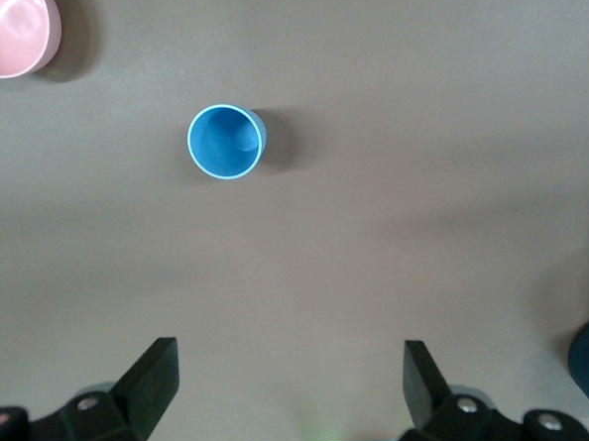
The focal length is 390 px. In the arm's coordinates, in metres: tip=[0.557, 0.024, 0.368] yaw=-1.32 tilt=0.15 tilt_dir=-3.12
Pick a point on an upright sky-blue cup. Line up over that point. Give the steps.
Upright sky-blue cup: pixel (225, 141)
Where the gripper would land: (318, 181)
Offset right in the picture ≈ -0.119 m
Offset up in the picture ≈ 0.057 m
Picture right, in the arm's axes = (cos(yaw), sin(yaw)) = (cos(-1.32), sin(-1.32)) = (0.248, -0.969)
Picture up, in the arm's axes = (-sin(yaw), cos(yaw)) = (0.969, 0.248)
Move = offset right * picture right + offset up * picture up = -0.119 * (0.248, -0.969) + 0.057 * (0.969, 0.248) = (0.026, 0.129) m
Goal = tip + move = (0.557, 0.024) + (0.026, 0.129) = (0.583, 0.153) m
Length of the move = sqrt(0.026^2 + 0.129^2) = 0.132 m
Lined up already (within 0.02 m)? 0.132 >= 0.02, so no
